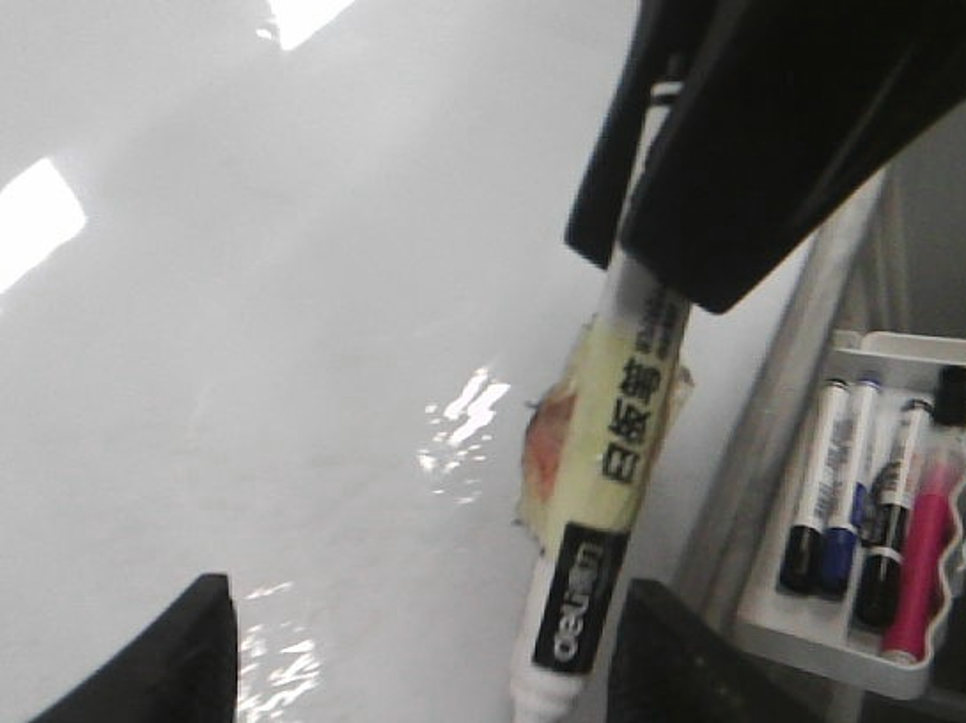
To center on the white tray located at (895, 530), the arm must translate right.
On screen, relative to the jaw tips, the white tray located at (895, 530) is higher.
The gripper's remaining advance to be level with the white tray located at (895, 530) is 272mm.
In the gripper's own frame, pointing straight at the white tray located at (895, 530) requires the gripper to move down.
